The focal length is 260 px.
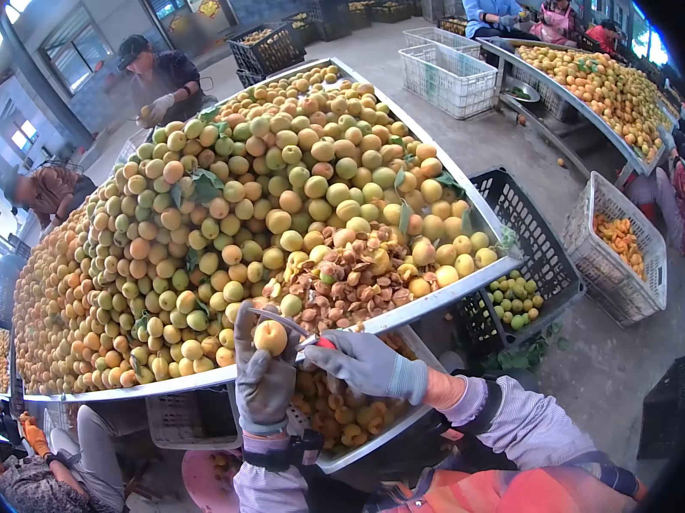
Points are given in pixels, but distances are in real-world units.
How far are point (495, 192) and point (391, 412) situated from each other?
0.74 meters

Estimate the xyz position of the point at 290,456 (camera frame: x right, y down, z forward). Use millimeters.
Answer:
(-63, 264, 269)

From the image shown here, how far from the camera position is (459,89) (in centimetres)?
108.6

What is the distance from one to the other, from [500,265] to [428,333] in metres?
0.46

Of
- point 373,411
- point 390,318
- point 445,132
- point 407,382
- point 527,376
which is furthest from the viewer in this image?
point 445,132

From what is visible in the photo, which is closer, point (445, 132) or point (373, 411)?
point (373, 411)

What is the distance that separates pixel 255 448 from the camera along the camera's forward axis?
258 mm

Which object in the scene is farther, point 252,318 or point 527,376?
point 527,376

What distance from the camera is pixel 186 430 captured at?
0.61 m

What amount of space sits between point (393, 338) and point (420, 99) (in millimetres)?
1418

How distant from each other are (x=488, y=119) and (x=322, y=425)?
5.679 feet

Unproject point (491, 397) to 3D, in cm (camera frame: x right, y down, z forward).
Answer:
(17.3, 15.9, 23.3)

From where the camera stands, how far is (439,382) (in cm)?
24.5

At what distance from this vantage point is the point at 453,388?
24.1cm

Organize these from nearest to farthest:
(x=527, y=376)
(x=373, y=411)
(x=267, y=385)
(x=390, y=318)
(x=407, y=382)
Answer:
1. (x=407, y=382)
2. (x=267, y=385)
3. (x=390, y=318)
4. (x=373, y=411)
5. (x=527, y=376)

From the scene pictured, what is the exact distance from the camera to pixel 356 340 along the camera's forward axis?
27.4cm

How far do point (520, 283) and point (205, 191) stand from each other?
945 millimetres

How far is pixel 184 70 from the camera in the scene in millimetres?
861

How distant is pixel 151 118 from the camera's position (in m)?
0.78

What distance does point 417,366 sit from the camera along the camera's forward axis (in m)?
0.26

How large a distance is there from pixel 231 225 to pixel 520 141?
150.2 centimetres

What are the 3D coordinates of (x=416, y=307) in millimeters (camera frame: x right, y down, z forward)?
(113, 76, 381)

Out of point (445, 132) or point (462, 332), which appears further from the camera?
point (445, 132)
